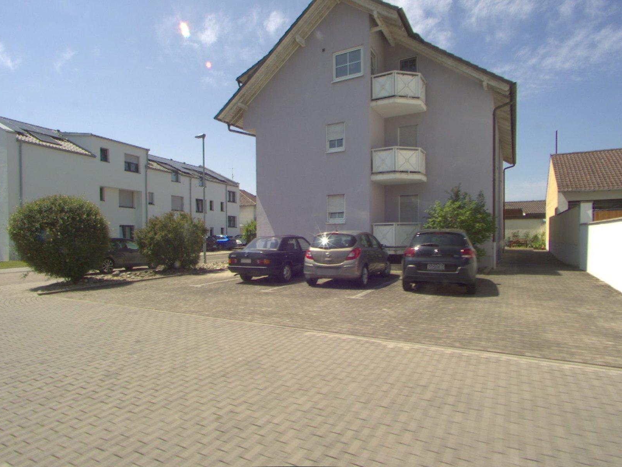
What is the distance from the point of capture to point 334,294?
30.2 feet

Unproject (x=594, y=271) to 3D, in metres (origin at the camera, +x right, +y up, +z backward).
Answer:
(9.08, -1.19, -12.64)

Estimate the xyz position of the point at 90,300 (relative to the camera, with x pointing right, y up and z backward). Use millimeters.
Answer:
(-5071, -1477, -8543)

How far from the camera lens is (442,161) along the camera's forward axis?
15972 mm

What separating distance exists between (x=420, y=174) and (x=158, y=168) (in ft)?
86.4

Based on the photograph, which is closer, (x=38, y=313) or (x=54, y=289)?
(x=38, y=313)

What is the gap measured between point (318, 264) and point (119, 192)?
1057 inches

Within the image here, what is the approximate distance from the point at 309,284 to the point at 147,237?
7.04 meters

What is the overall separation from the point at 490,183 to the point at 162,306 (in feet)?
42.2

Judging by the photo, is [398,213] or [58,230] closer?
[58,230]

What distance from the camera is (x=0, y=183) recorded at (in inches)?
910

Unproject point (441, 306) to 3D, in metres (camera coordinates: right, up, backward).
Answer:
(2.62, -1.41, -7.79)

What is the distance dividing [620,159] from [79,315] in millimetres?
30186

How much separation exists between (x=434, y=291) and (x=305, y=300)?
335cm

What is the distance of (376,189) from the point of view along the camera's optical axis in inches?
629

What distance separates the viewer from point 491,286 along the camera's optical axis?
408 inches

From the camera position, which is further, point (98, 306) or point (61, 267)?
point (61, 267)

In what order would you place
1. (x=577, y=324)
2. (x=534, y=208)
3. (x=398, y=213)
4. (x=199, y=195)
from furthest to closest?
(x=534, y=208), (x=199, y=195), (x=398, y=213), (x=577, y=324)

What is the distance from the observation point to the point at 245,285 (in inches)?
419

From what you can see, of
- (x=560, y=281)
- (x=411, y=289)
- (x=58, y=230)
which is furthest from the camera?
(x=560, y=281)

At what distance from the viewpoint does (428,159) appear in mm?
16234

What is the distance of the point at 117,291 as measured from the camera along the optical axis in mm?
9796

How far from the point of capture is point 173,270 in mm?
14561
